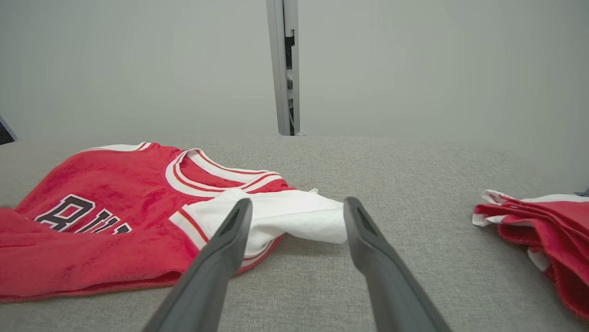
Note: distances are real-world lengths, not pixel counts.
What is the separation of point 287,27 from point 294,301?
0.574m

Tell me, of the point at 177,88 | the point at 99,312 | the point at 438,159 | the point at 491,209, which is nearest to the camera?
the point at 99,312

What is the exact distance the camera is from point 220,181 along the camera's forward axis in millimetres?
261

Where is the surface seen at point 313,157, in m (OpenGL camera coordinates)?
(0.030, 0.012, -0.323)

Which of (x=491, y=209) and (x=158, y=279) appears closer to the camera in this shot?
(x=158, y=279)

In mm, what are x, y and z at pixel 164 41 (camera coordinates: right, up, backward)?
(-325, 315, -569)

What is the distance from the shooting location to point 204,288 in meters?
0.063

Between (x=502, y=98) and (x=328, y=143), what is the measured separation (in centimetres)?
52.8

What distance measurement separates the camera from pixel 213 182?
0.259 metres

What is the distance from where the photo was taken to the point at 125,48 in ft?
1.915

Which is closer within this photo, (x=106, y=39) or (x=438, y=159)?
(x=438, y=159)

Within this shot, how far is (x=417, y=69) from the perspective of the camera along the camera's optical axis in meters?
0.550

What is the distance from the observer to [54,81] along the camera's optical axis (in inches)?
25.25

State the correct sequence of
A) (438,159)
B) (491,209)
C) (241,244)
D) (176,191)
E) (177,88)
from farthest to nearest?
(177,88) > (438,159) > (176,191) > (491,209) > (241,244)

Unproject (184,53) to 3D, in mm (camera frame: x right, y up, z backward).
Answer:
(-279, 288, -581)

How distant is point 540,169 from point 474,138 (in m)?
0.373

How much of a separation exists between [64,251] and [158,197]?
0.285ft

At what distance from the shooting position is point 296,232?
0.174m

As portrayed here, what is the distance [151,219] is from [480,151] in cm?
44.6

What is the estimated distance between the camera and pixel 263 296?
16.1cm

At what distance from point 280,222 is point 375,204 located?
0.114 m

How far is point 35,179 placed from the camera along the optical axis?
30.4 centimetres

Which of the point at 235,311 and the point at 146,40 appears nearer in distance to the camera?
the point at 235,311
